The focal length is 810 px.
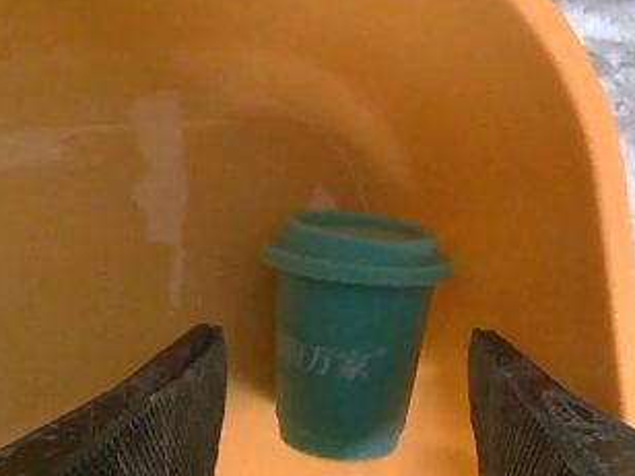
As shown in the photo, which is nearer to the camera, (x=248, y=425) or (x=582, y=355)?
(x=582, y=355)

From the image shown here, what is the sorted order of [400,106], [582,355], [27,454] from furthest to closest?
[400,106]
[582,355]
[27,454]

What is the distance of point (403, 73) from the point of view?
14.4cm

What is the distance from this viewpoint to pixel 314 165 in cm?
16.8

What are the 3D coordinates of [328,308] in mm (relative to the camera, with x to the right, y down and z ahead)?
(2, 12, 141)

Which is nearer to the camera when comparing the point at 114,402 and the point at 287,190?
the point at 114,402

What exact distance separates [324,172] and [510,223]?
0.046 m

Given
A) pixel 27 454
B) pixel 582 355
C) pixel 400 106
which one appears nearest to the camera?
pixel 27 454

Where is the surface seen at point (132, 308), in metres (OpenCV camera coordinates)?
(-0.036, 0.014, 0.160)

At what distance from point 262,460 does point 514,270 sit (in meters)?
0.067

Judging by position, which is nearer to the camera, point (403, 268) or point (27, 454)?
point (27, 454)

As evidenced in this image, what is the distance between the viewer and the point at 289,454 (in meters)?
0.167

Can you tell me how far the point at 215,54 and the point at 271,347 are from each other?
0.059 meters

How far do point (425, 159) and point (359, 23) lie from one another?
32mm

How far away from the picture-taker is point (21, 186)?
0.155m

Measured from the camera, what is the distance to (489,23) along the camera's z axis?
0.120 meters

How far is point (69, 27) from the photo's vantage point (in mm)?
142

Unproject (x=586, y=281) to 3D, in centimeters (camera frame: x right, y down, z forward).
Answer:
(4.1, 0.7, 12.1)

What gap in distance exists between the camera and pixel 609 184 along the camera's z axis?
0.385 ft

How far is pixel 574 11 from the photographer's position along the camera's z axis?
193 mm

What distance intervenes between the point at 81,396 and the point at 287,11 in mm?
83

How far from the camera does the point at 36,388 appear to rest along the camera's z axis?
0.510 feet
